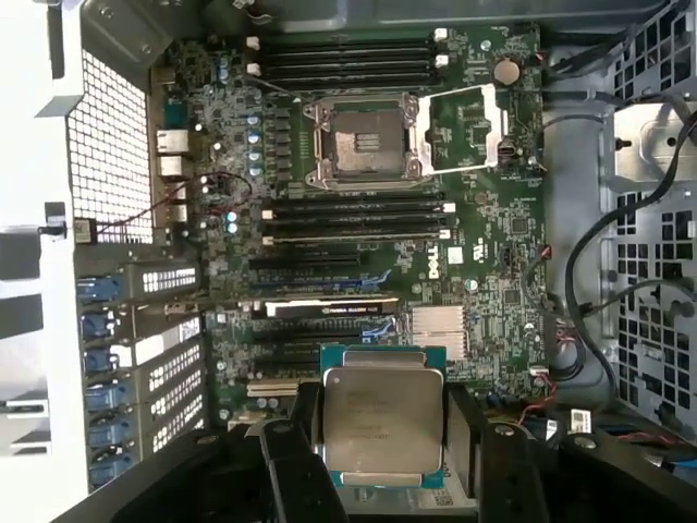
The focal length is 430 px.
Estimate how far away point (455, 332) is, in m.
0.352
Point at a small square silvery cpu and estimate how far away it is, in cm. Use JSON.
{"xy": [383, 414], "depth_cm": 15.5}
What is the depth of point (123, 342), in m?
0.249
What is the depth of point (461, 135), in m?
0.353
